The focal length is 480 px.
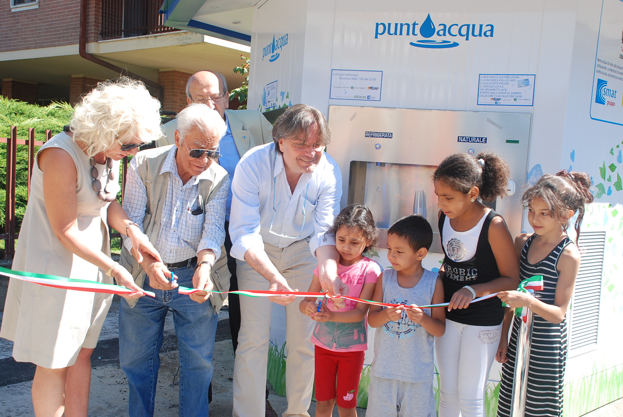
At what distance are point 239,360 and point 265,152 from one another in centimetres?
131

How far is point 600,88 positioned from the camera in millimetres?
3439

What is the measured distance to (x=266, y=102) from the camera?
4273 millimetres

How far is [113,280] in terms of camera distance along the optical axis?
9.12 ft

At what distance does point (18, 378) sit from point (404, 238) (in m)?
3.18

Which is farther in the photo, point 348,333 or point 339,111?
point 339,111

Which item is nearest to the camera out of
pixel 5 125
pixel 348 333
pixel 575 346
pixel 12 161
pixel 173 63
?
pixel 348 333

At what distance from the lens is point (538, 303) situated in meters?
2.36

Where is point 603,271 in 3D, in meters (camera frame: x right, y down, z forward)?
(2.17, 0.47, 3.53)

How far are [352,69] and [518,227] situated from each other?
162 centimetres

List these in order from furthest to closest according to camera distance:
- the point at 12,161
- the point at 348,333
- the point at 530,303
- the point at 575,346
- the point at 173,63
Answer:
the point at 173,63 > the point at 12,161 > the point at 575,346 > the point at 348,333 > the point at 530,303

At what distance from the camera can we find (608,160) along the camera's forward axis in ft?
11.7

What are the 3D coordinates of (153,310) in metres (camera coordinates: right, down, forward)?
(-0.89, 0.58, 2.68)

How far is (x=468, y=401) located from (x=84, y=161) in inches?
92.6

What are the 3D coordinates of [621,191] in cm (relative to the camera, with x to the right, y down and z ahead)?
(239, -13, 366)

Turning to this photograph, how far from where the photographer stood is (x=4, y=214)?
6590 millimetres

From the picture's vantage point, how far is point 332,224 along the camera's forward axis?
2.89 meters

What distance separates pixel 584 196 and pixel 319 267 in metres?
1.53

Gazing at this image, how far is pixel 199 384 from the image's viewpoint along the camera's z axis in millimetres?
2756

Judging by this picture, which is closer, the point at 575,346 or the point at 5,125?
the point at 575,346

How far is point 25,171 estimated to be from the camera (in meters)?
7.19

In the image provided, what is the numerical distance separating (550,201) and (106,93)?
2326mm

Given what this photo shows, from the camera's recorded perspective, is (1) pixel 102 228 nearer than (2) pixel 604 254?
Yes
